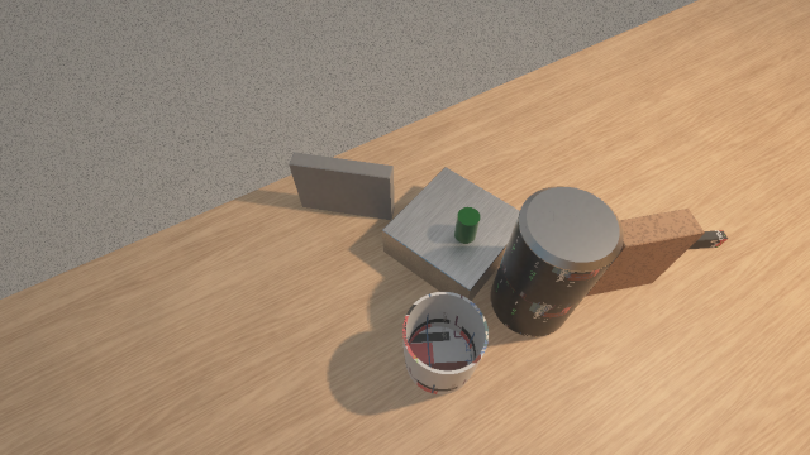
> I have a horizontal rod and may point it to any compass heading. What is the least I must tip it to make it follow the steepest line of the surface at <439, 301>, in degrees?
89 degrees
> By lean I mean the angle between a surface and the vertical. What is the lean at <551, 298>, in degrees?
0 degrees
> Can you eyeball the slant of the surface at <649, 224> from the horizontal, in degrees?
0 degrees
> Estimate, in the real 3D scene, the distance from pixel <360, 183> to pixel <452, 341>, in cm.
16 centimeters
